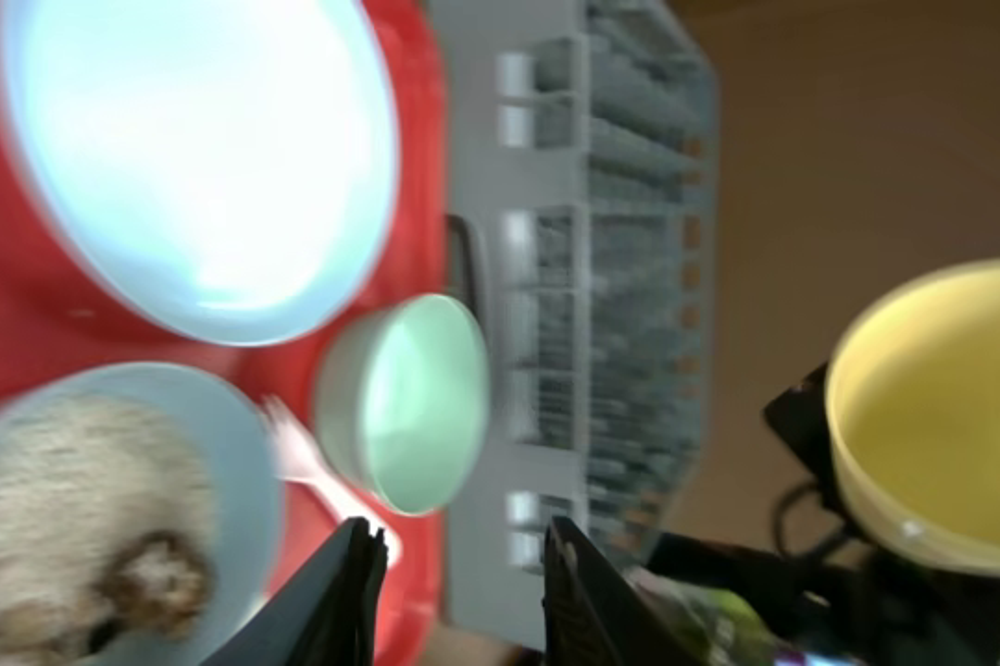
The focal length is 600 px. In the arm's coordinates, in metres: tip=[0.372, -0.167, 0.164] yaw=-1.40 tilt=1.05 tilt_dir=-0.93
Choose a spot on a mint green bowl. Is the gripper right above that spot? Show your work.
Mint green bowl: at (402, 389)
Where the gripper would land: (10, 424)
Offset right in the picture ≈ 0.212 m
Offset up in the picture ≈ -0.015 m (as if seen from straight overhead; perspective puts the point's pixel above the landing spot)
Picture right, in the arm's axes = (cos(yaw), sin(yaw)) = (cos(-1.40), sin(-1.40)) = (0.170, -0.985)
Picture up, in the arm's axes = (-sin(yaw), cos(yaw)) = (0.985, 0.170)
Move = offset right × picture right + offset up × picture up = 0.212 × (0.170, -0.985) + (-0.015) × (0.985, 0.170) = (0.021, -0.211) m
Goal = tip + move = (0.372, -0.167) + (0.021, -0.211) = (0.393, -0.378) m
Distance to move = √(0.021² + (-0.211)²) = 0.212 m
Lined up (within 0.02 m)? 0.212 ≥ 0.02, so no
